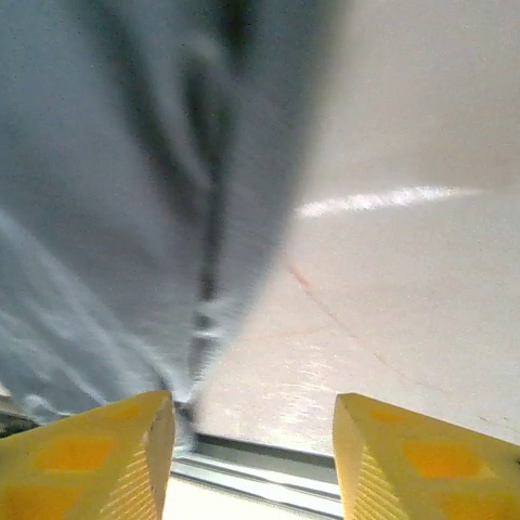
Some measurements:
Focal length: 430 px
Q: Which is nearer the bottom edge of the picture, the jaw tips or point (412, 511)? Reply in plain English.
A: Point (412, 511) is closer to the bottom edge than the jaw tips.
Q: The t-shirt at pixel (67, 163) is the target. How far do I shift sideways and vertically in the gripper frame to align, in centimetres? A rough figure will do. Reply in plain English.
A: In the tool frame, pointing the fingers straight at the t-shirt at pixel (67, 163) calls for a shift of 7 centimetres to the left and 3 centimetres up.
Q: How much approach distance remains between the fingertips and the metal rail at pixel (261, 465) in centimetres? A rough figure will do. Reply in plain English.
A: Roughly 11 centimetres ahead of the tips.
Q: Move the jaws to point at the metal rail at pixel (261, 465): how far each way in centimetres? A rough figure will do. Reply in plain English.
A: 1 centimetre to the right and 16 centimetres down to line up with the metal rail at pixel (261, 465).
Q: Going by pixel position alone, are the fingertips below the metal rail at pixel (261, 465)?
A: No.
